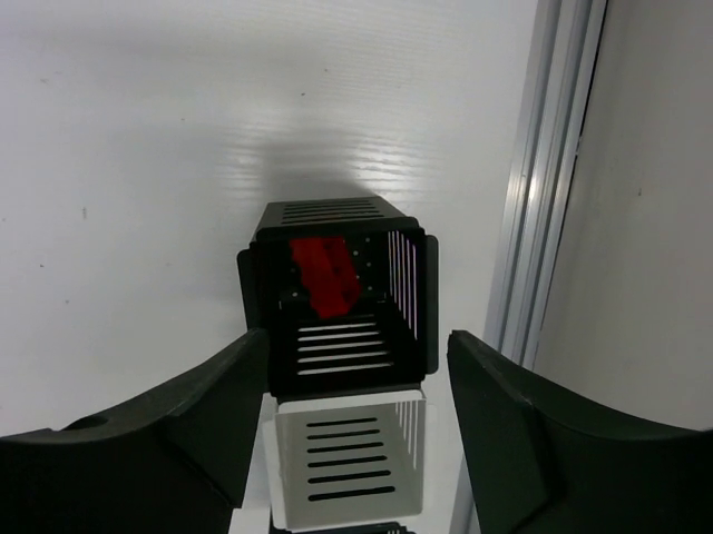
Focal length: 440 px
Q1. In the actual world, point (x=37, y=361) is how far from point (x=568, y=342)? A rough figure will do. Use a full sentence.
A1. The 3D distance between point (x=37, y=361) and point (x=568, y=342) comes to 0.39 m.

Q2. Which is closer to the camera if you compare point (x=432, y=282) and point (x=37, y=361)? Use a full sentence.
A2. Of point (x=432, y=282) and point (x=37, y=361), the shallower in depth is point (x=432, y=282).

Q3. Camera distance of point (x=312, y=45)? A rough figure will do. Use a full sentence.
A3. From the lens, point (x=312, y=45) is about 0.26 m away.

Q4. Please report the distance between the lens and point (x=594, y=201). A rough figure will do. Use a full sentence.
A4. The distance between the lens and point (x=594, y=201) is 0.32 m.

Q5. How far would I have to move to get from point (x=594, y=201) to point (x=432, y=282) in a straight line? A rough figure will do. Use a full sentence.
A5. The distance of point (x=594, y=201) from point (x=432, y=282) is about 0.19 m.

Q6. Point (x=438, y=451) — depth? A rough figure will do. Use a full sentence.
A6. The depth of point (x=438, y=451) is 0.36 m.

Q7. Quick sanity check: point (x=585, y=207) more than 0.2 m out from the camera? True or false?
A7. True

